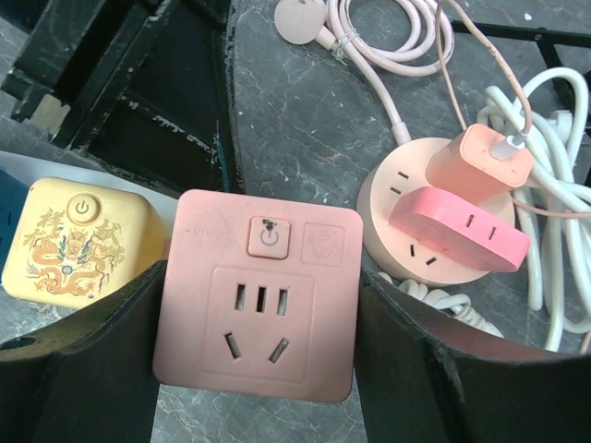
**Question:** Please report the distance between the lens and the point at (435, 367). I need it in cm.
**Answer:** The point at (435, 367) sits about 7 cm away.

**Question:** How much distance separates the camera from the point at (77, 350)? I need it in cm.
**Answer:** The depth is 7 cm.

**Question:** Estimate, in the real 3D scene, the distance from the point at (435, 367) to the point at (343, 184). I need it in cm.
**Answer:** Around 23 cm.

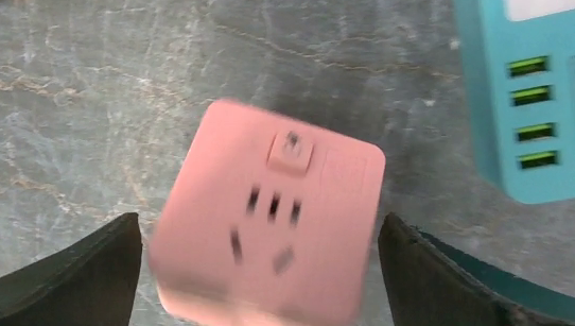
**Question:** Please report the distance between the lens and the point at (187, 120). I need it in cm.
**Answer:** The point at (187, 120) sits about 20 cm away.

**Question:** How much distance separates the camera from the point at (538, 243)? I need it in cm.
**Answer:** The depth is 19 cm.

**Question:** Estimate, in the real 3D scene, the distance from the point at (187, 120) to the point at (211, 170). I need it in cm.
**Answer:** Around 7 cm.

